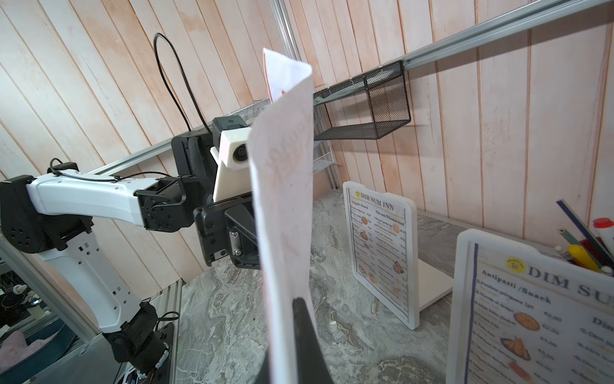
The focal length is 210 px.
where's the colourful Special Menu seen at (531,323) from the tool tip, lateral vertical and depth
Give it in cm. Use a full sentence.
Measured from the fingertips in the gripper frame, the colourful Special Menu seen at (531,323) lies 21.3 centimeters right, 9.9 centimeters down and 6.2 centimeters forward.
